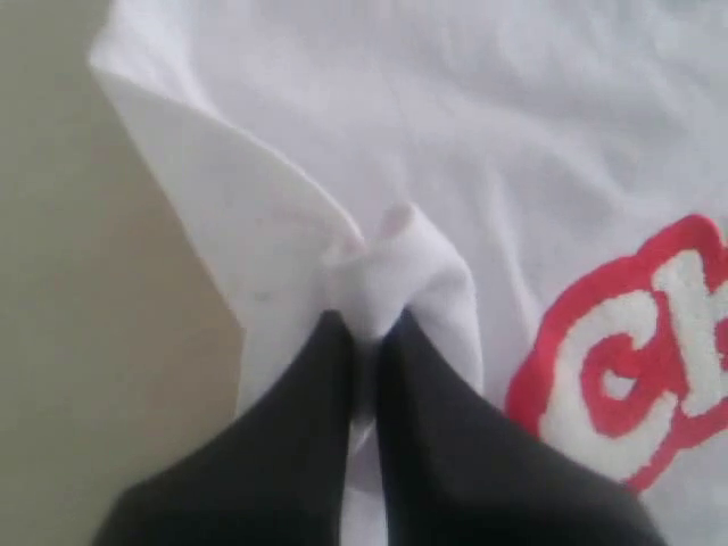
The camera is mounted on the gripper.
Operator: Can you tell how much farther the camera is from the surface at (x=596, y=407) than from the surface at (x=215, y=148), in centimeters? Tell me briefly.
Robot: 4.5 cm.
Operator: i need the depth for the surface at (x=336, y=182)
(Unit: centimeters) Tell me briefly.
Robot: Approximately 16.7 cm.
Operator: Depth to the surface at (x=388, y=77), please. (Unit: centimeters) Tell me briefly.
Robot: Approximately 16.7 cm.
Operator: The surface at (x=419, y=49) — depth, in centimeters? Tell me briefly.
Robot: It's roughly 16.8 cm from the lens.
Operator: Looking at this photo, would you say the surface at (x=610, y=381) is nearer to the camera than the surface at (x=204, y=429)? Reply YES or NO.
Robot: NO
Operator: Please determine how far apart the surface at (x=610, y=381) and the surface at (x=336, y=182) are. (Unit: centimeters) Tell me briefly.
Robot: 12.2 cm or so.
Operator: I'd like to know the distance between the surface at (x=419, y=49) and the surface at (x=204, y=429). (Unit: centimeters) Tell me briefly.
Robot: Best guess: 13.1 cm.
